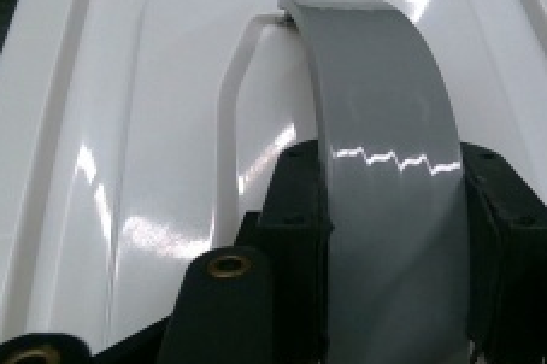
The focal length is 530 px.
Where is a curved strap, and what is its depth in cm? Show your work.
Pixel: (396, 362)
Endpoints: (333, 226), (463, 213)
Span in pixels = √((463 − 333)² + (226 − 213)²) = 131 px
True span ≈ 2.1 cm
Distance from the camera = focal length × true span ÷ span in pixels = 530 × 2.1 ÷ 131 = 8.5 cm
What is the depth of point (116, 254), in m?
0.13
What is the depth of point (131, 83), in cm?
17.1
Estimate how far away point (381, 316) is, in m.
0.08
